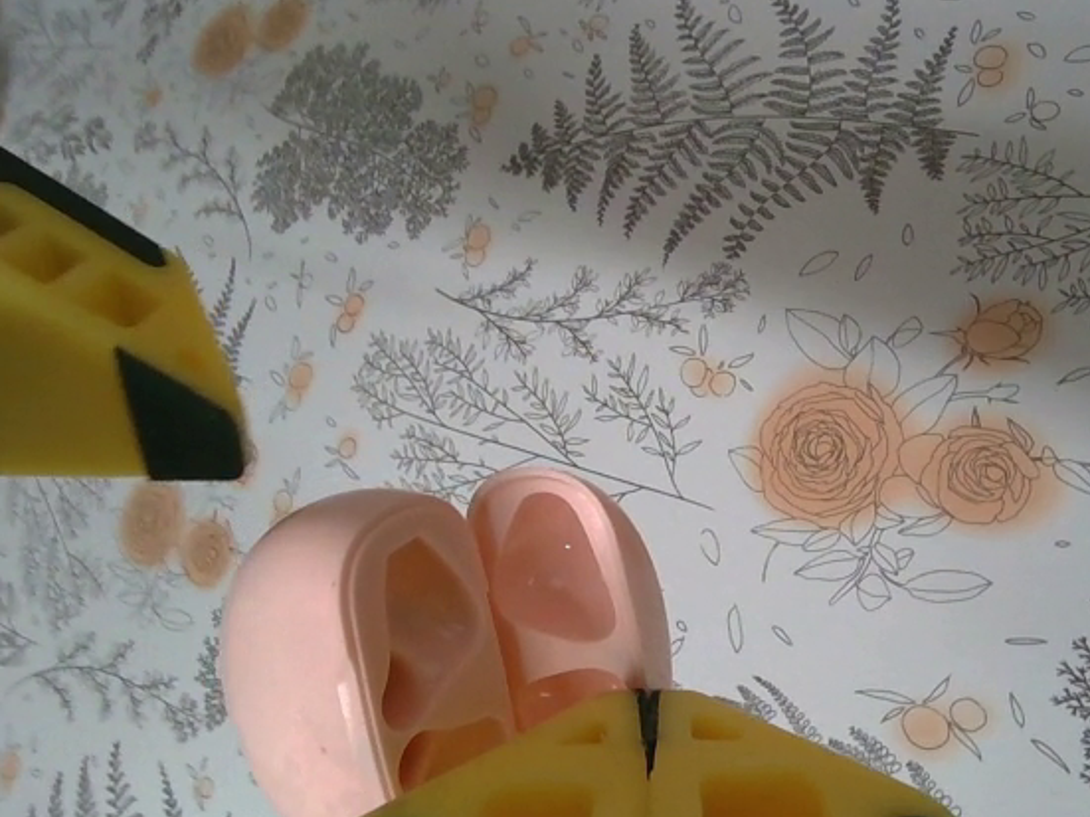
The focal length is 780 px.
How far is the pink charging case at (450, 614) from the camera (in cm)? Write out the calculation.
True span ≈ 5.0 cm
Endpoints: (232, 719), (633, 527)
Apparent span = √((633 − 232)² + (719 − 527)²) = 445 px
Distance = focal length × true span / apparent span = 780 × 5.0 / 445 = 8.8 cm
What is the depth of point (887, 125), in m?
0.23
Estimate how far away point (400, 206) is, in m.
0.31
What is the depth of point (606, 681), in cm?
9.4
